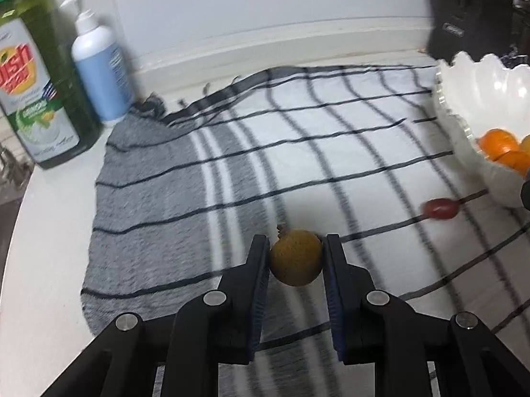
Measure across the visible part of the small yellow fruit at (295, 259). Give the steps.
True span ~ 2.3 cm
Edge pixels: (291, 286), (301, 229)
Span in the image = sqrt((301 - 291)**2 + (286 - 229)**2) = 58 px
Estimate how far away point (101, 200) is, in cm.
24.7
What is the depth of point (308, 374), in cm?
15.3
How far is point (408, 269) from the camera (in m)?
0.203
